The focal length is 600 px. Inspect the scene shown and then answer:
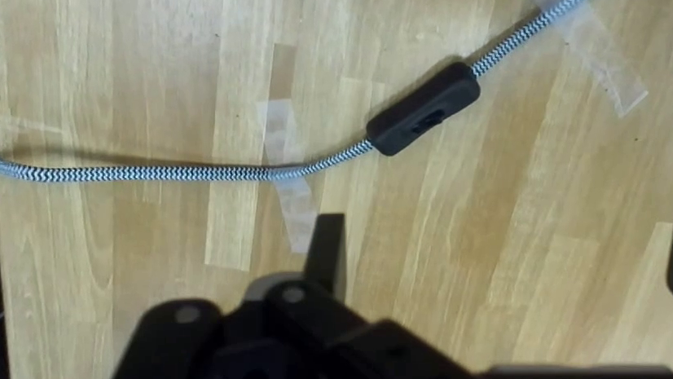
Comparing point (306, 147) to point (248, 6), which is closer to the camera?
point (248, 6)

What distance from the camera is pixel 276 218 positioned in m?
0.331

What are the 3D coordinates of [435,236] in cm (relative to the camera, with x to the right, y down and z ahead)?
(5.5, 2.6, 32.7)

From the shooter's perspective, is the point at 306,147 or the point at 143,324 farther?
the point at 306,147

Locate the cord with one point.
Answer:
(138,174)

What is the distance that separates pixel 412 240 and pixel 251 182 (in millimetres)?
92

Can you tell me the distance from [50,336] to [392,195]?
229 millimetres

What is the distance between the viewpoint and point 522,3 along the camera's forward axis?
0.266 m

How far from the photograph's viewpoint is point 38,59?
305mm

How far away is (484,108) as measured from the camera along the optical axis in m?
0.291

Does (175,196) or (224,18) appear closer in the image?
(224,18)

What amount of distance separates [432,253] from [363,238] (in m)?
0.039

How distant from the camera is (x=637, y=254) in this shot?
321mm

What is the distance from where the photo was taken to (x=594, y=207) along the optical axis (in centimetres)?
31.0

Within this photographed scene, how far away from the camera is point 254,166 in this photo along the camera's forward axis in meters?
0.317

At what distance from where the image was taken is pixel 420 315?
35.2 cm

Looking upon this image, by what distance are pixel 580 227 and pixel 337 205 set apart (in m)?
0.133

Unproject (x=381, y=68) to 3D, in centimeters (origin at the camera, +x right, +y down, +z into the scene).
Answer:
(2.2, -5.9, 28.6)
